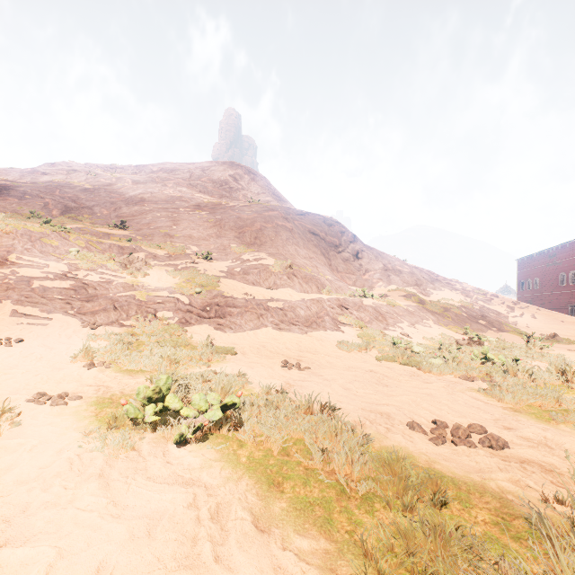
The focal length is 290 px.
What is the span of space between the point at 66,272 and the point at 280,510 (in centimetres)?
1032

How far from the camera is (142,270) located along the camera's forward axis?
35.8 ft

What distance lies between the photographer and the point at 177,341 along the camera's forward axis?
6.52 m

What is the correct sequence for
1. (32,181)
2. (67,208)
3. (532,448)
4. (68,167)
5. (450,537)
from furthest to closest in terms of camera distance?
(68,167) > (32,181) > (67,208) > (532,448) > (450,537)

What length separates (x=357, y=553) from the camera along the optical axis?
1.48 m

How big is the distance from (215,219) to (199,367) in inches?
627

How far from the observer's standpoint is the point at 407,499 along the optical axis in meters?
1.88

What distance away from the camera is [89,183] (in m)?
25.9

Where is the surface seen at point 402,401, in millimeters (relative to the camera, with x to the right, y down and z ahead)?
(1645, 1620, 4098)

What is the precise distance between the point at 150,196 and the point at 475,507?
27628 millimetres

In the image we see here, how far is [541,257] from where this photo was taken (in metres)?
41.2

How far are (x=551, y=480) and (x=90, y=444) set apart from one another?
3779 millimetres

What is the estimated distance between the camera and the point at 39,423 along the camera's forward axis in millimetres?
2775

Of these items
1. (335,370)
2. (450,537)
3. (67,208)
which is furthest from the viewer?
(67,208)

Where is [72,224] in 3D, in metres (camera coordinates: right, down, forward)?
(-12.66, -3.73, 16.92)

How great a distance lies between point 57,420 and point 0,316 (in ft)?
19.4

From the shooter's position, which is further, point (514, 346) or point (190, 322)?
point (514, 346)

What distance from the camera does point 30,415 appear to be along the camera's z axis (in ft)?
9.63

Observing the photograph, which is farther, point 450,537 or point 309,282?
point 309,282

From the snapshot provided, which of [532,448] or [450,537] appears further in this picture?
[532,448]

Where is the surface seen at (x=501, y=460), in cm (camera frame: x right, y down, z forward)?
(191, 154, 256)

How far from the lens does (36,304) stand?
24.3ft

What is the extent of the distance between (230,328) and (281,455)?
6.42 m
